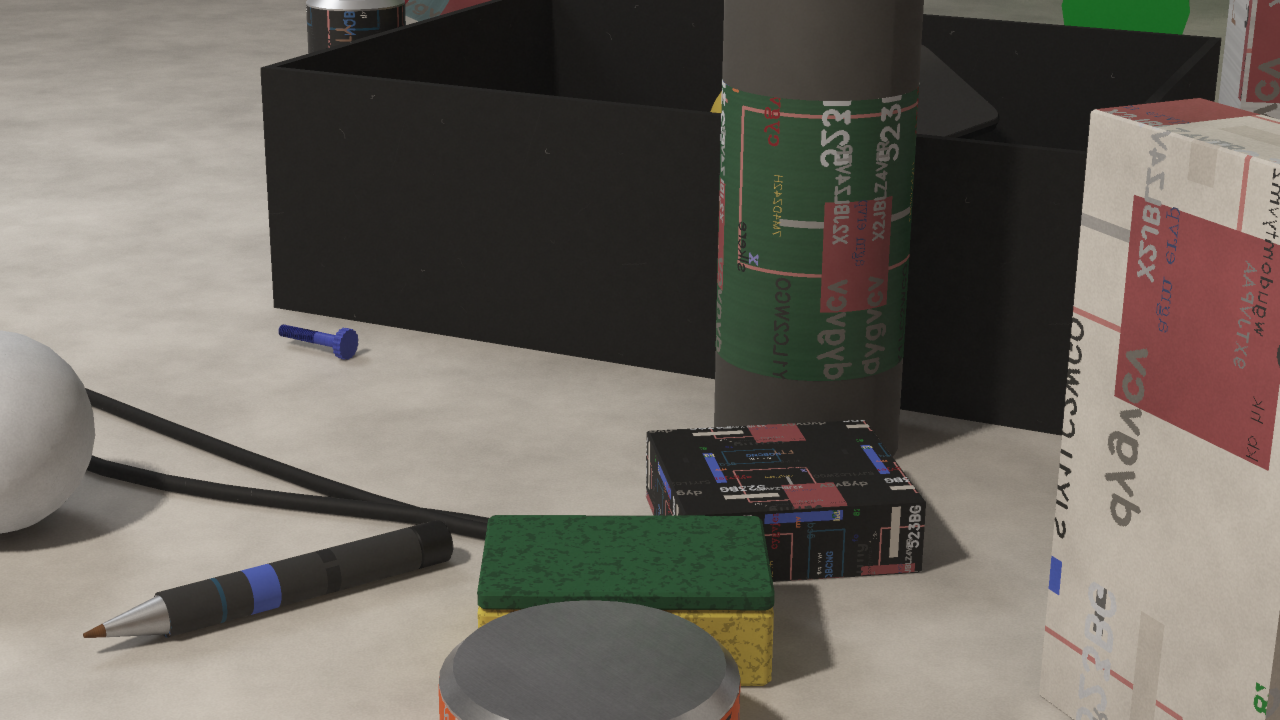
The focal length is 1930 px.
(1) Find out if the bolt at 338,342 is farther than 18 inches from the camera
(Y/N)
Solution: Y
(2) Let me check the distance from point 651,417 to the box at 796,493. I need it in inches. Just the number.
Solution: 6.1
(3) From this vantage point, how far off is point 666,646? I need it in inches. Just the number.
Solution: 21.8
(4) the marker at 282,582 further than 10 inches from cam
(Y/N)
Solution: Y
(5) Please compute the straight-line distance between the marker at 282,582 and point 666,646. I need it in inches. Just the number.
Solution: 6.1
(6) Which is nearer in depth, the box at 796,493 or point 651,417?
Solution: box at 796,493
